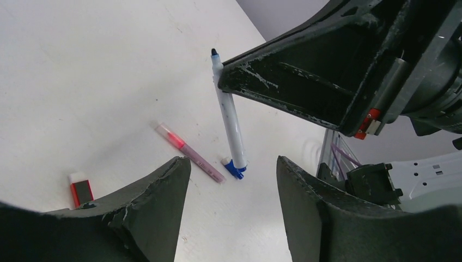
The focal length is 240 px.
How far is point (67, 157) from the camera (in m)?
0.22
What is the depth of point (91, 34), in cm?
29.3
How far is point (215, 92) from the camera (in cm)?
41.5
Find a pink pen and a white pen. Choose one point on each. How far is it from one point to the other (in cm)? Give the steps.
Pink pen: pixel (162, 129), depth ≈ 30.5 cm
White pen: pixel (225, 96), depth ≈ 14.6 cm
Difference across the image ≈ 8.9 cm
Depth difference = 30.5 - 14.6 = 15.9 cm
Straight-line distance = sqrt(difference across the image^2 + depth difference^2) = sqrt(8.9^2 + 15.9^2) = 18.2 cm
